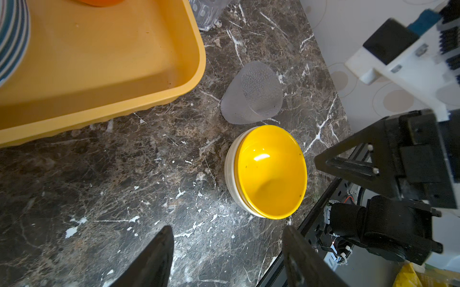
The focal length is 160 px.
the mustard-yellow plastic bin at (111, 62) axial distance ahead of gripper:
6.4 in
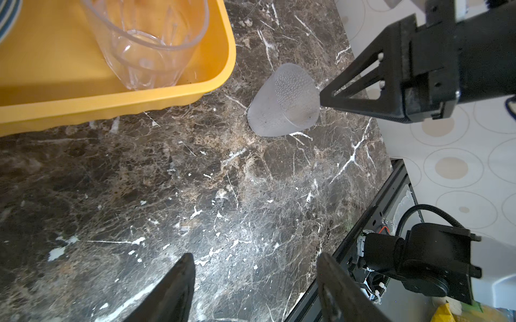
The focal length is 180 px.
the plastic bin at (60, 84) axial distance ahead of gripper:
4.4 in
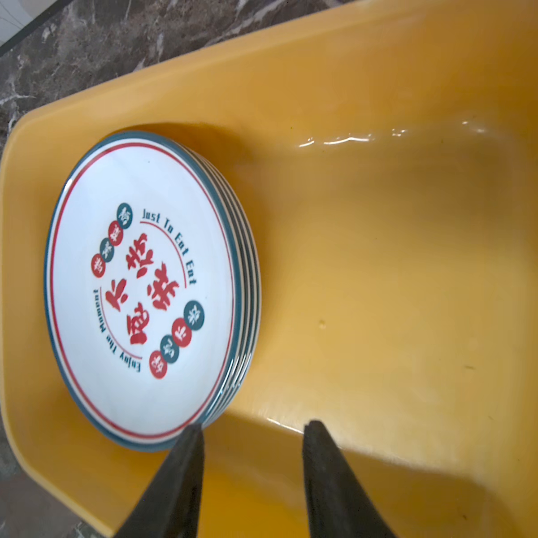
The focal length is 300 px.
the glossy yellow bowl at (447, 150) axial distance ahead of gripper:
3.8 in
